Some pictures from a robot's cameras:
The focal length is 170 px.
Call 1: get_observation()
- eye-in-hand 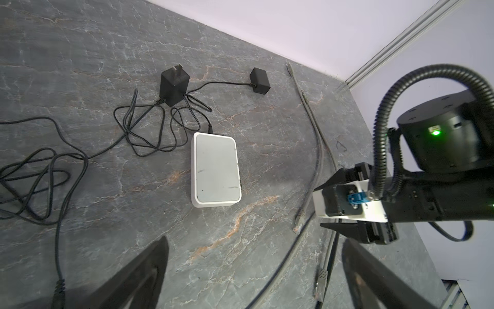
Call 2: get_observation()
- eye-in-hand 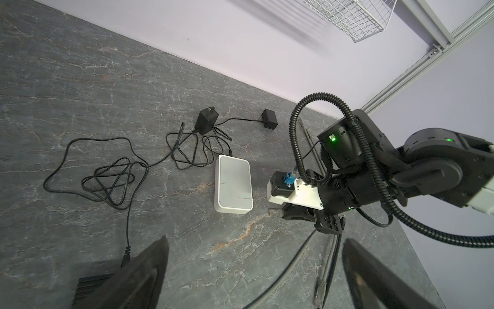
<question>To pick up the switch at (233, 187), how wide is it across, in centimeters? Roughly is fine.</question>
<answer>I'd estimate 7 cm.</answer>
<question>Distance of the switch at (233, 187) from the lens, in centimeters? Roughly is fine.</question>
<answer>It's 33 cm away.</answer>
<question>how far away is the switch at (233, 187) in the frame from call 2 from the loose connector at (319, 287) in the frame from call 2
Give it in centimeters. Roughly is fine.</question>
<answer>Approximately 24 cm.</answer>
